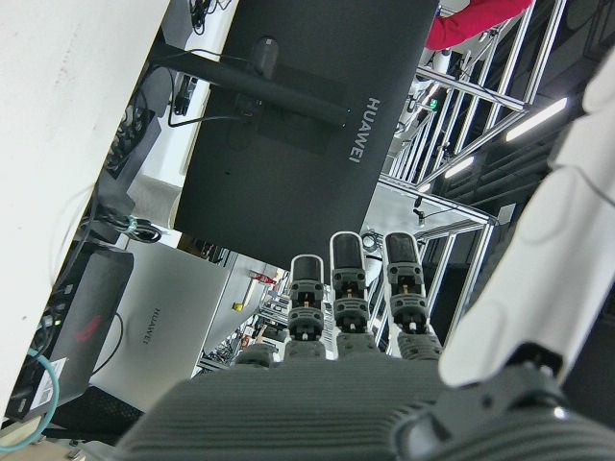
How far off is pixel 543,419 from whoever took this picture? Roughly is fine. about 0.07 metres
Does pixel 315,434 lie beyond 0.21 metres of the camera? Yes or no? no
How far are pixel 83,96 and pixel 543,419 from each other? Roughly is fine. about 0.51 metres
Find the distance between pixel 190,224 and pixel 510,419. Roughly is fine. about 0.77 metres
Okay, how far behind pixel 242,424 does pixel 83,96 sit? Roughly is fine. about 0.38 metres
In this picture, how far from the camera is pixel 283,369? Roughly is fine. about 0.11 metres
